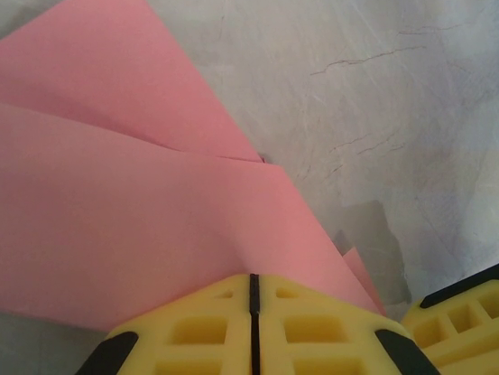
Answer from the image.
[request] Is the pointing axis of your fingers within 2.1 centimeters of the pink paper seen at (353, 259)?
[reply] no
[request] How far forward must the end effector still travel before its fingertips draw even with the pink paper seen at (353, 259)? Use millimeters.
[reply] approximately 26 millimeters
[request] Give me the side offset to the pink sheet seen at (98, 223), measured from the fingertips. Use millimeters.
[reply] 32 millimeters to the left
